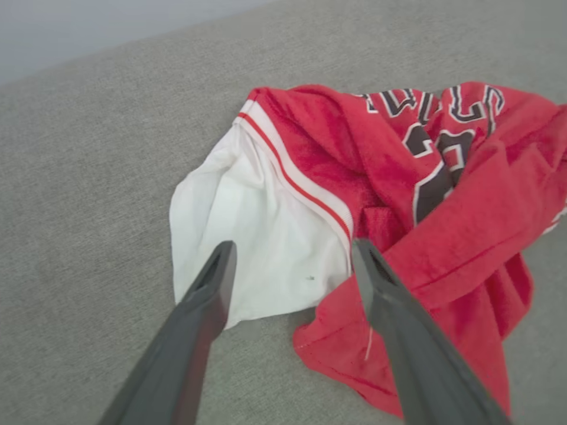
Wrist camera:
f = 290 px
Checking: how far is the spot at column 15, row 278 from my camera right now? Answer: The camera is 18.7cm from the spot at column 15, row 278.
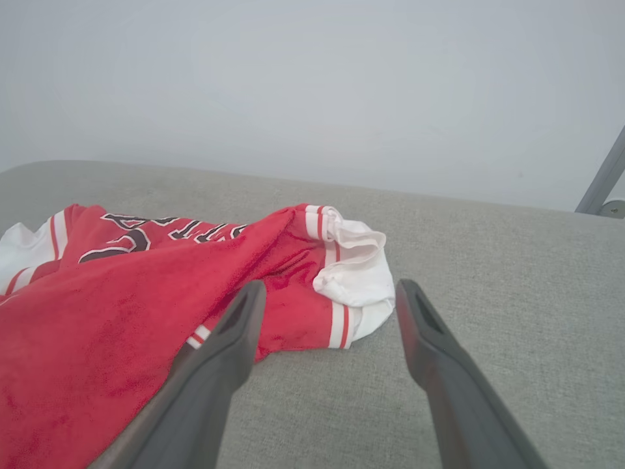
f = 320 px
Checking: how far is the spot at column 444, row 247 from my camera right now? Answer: The camera is 31.3cm from the spot at column 444, row 247.
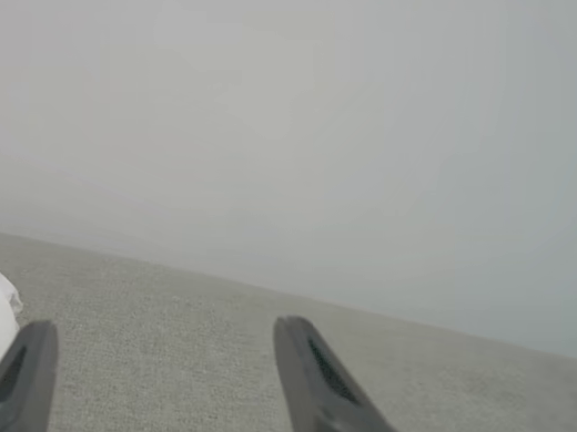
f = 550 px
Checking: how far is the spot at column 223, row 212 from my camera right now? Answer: The camera is 59.6cm from the spot at column 223, row 212.
